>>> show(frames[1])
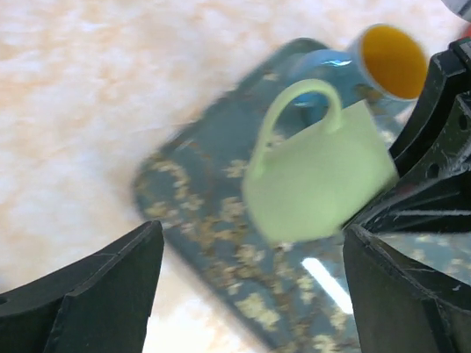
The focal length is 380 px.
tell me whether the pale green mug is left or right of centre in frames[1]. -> Right
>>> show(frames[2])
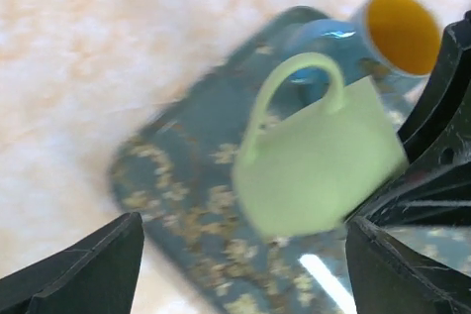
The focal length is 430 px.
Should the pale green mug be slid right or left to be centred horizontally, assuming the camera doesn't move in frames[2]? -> Left
